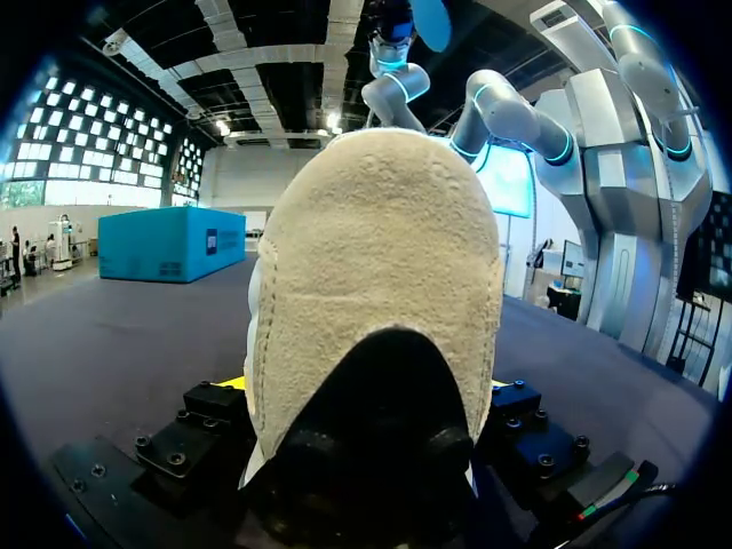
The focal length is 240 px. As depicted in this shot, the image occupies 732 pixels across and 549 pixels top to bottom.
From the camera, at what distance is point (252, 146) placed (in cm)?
593.5

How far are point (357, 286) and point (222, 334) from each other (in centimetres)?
20.0

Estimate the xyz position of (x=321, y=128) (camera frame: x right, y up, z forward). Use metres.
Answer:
(-1.206, 4.431, 6.002)

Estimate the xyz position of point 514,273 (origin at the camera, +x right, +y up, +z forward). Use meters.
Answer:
(2.173, 0.092, 3.004)

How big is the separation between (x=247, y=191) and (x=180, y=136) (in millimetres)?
2781

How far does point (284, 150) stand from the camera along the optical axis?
620.4 cm

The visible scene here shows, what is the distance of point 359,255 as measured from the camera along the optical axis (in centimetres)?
5.2

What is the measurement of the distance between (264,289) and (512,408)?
0.272ft

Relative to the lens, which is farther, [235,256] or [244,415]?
[235,256]

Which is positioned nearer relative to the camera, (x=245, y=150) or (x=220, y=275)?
(x=220, y=275)

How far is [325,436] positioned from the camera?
1.74 inches

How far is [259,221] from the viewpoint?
21.074ft

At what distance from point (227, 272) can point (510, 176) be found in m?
2.243

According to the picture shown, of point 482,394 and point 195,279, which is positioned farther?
point 195,279

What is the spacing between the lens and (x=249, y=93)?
342.0 cm

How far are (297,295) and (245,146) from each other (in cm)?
792.8

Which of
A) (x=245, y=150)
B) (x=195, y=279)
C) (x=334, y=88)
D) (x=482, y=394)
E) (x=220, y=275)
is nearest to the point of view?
(x=482, y=394)

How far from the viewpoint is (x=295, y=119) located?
5.260m

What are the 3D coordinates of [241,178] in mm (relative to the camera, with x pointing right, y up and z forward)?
(-3585, 2995, 6059)

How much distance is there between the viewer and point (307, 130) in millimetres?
5920

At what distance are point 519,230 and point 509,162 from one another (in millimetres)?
1446

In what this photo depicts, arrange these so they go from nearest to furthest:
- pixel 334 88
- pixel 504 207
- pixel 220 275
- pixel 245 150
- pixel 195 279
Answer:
pixel 195 279 → pixel 220 275 → pixel 504 207 → pixel 334 88 → pixel 245 150

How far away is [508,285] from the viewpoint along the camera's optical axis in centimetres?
311.9
